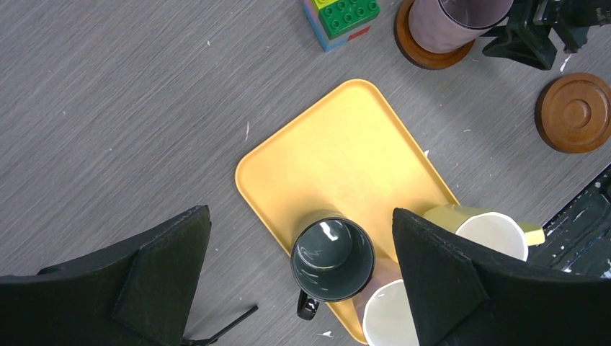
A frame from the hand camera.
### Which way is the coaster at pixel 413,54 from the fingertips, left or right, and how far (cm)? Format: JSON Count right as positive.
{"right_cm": 14}

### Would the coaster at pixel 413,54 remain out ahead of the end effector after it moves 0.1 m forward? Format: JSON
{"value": true}

